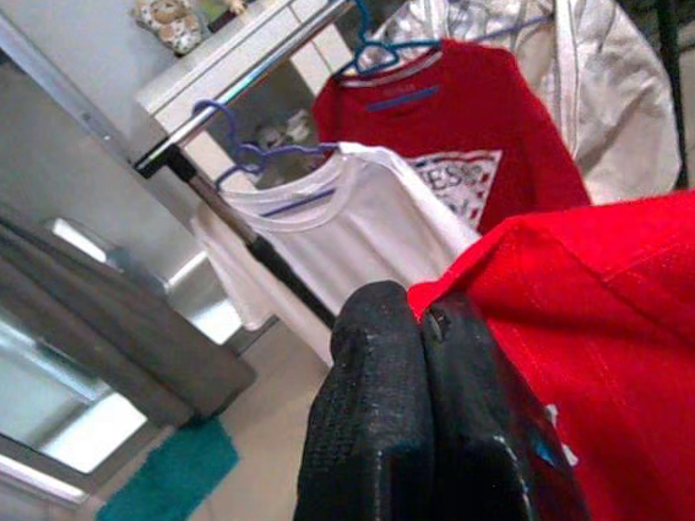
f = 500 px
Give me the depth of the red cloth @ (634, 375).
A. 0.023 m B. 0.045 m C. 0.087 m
C. 0.087 m
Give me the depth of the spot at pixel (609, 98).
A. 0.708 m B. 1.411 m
A. 0.708 m
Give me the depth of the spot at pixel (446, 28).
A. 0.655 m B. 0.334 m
A. 0.655 m
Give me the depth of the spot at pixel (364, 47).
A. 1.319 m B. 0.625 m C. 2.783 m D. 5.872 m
B. 0.625 m
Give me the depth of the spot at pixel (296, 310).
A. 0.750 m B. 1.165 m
A. 0.750 m
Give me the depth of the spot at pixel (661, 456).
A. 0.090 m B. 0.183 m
A. 0.090 m
